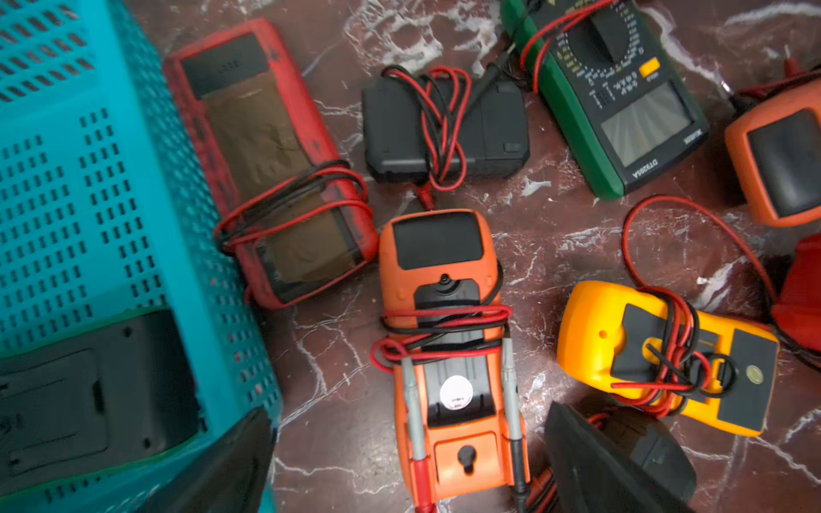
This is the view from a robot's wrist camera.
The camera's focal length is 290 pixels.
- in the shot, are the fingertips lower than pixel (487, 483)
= no
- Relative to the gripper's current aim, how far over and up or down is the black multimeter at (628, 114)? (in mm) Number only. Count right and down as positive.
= [158, -79]
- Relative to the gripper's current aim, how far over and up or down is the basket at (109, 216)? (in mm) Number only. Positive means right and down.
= [-235, -12]
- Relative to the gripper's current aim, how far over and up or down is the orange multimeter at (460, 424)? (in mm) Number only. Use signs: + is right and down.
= [32, 82]
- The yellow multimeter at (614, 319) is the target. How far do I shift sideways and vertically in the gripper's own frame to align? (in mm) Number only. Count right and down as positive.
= [129, 28]
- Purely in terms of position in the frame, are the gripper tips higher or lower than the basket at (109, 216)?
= lower
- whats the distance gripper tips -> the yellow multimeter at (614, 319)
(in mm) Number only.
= 155
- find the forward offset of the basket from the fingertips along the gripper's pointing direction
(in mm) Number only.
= 151
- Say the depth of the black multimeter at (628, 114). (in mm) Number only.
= 206
